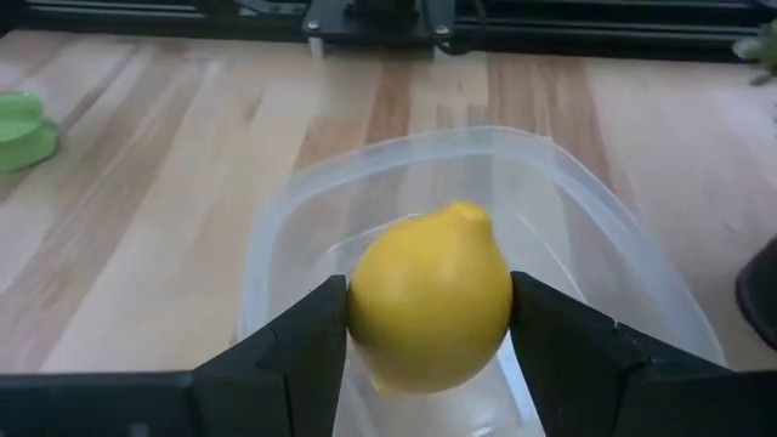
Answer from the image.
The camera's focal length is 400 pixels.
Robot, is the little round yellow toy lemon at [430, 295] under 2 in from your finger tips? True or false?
true
